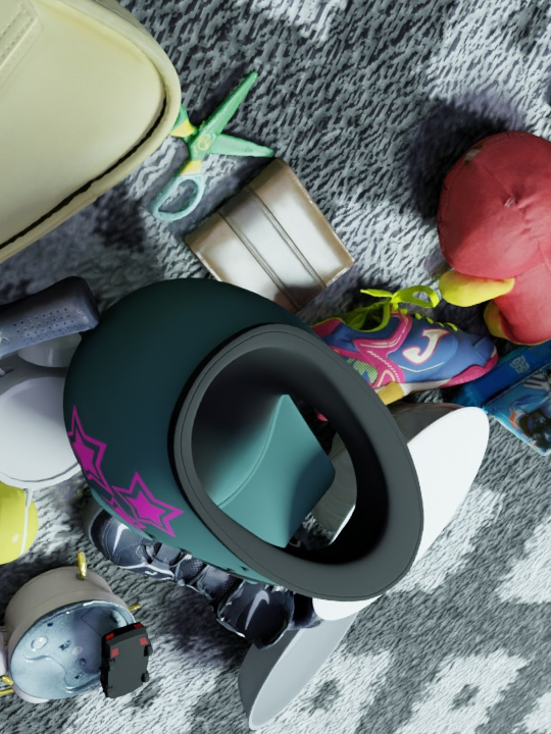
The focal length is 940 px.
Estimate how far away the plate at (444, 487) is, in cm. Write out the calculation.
Opposite edges: (412, 403), (340, 619)
Physical span across the view ≈ 20.2 cm
Span in pixels = √((412 − 340)² + (619 − 403)²) = 228 px
Distance from the camera = focal length × physical span / span in pixels = 940 × 20.2 / 228 = 83.3 cm
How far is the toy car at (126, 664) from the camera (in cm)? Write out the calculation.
Opposite edges: (127, 625), (124, 695)
Physical span across the view ≈ 6.2 cm
Span in pixels = √((127 − 124)² + (695 − 625)²) = 70 px
Distance from the camera = focal length × physical span / span in pixels = 940 × 6.2 / 70 = 83.3 cm
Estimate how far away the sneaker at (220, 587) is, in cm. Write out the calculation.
Opposite edges: (85, 523), (316, 626)
Physical span across the view ≈ 22.0 cm
Span in pixels = √((316 − 85)² + (626 − 523)²) = 253 px
Distance from the camera = focal length × physical span / span in pixels = 940 × 22.0 / 253 = 81.7 cm
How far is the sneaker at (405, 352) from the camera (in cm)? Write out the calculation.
Opposite edges: (361, 290), (455, 386)
Physical span across the view ≈ 11.5 cm
Span in pixels = √((455 − 361)² + (386 − 290)²) = 134 px
Distance from the camera = focal length × physical span / span in pixels = 940 × 11.5 / 134 = 80.7 cm
